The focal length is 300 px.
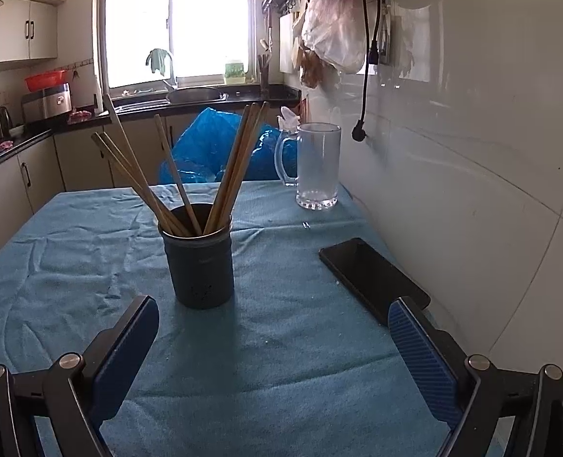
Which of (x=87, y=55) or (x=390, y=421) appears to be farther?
(x=87, y=55)

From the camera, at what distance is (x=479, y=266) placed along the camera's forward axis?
0.376 m

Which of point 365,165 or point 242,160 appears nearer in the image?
point 242,160

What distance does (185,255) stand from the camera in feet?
0.957

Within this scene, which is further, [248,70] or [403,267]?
[248,70]

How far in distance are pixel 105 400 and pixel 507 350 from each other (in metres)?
0.453

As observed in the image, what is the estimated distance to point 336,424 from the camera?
0.212m

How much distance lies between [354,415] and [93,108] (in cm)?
218.1

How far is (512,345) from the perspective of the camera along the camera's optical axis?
293 millimetres

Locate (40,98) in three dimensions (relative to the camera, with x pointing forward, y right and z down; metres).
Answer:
(1.133, -1.335, -0.707)

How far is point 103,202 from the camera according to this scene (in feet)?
1.864

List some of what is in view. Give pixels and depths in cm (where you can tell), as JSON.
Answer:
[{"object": "table", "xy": [279, 364], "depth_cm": 27.2}, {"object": "glass mug", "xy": [318, 165]}, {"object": "black phone", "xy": [371, 277], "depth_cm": 37.5}, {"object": "dark cup", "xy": [201, 267], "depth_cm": 30.4}, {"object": "blue plastic bag", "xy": [206, 150], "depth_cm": 86.2}]

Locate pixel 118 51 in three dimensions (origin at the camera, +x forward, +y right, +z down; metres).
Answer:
(1.670, -1.194, -1.287)

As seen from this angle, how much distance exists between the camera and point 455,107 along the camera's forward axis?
15.38 inches

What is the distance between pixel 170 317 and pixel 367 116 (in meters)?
0.658

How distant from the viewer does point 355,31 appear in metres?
0.611

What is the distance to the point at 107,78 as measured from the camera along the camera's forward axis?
5.712ft

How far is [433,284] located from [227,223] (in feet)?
1.334
